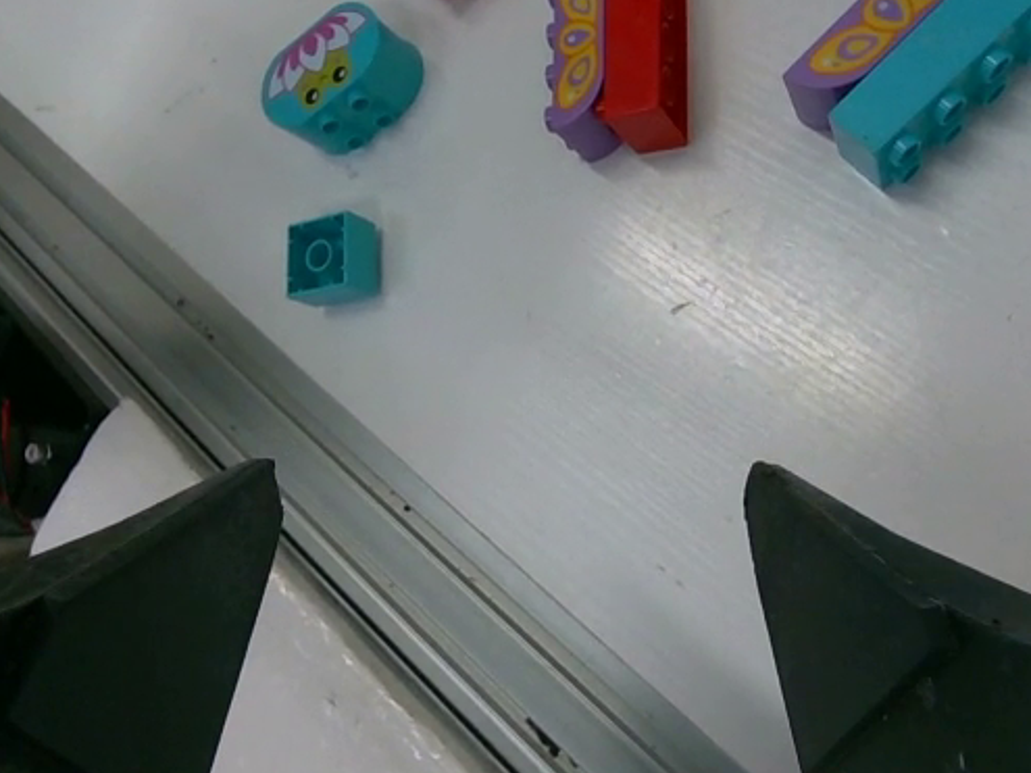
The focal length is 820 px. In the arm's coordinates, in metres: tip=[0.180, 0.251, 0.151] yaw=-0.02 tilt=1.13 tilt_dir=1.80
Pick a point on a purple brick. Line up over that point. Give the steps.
Purple brick: pixel (575, 38)
Where the gripper would land: (717, 508)
Error right in the picture ≈ -0.033 m
Error up in the picture ≈ 0.156 m
Picture right, in the arm's axes = (cos(yaw), sin(yaw)) = (cos(-0.02), sin(-0.02)) = (1.000, -0.020)
Picture up, in the arm's axes = (-sin(yaw), cos(yaw)) = (0.020, 1.000)
Move = error right · picture right + error up · picture up = -0.033 · (1.000, -0.020) + 0.156 · (0.020, 1.000) = (-0.030, 0.157) m
New position = tip + move = (0.180, 0.251) + (-0.030, 0.157) = (0.150, 0.408) m
Distance to move = √((-0.030)² + 0.157²) = 0.160 m
Lined up to begin with (within 0.02 m)? 0.160 ≥ 0.02, so no
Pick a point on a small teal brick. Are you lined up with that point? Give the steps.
Small teal brick: pixel (950, 69)
Where the gripper would land: (717, 508)
Error right in the picture ≈ 0.079 m
Error up in the picture ≈ 0.117 m
Picture right, in the arm's axes = (cos(yaw), sin(yaw)) = (cos(-0.02), sin(-0.02)) = (1.000, -0.020)
Picture up, in the arm's axes = (-sin(yaw), cos(yaw)) = (0.020, 1.000)
Move = error right · picture right + error up · picture up = 0.079 · (1.000, -0.020) + 0.117 · (0.020, 1.000) = (0.081, 0.115) m
New position = tip + move = (0.180, 0.251) + (0.081, 0.115) = (0.261, 0.366) m
Distance to move = √(0.081² + 0.115²) = 0.141 m
Lined up (within 0.02 m)? 0.141 ≥ 0.02, so no
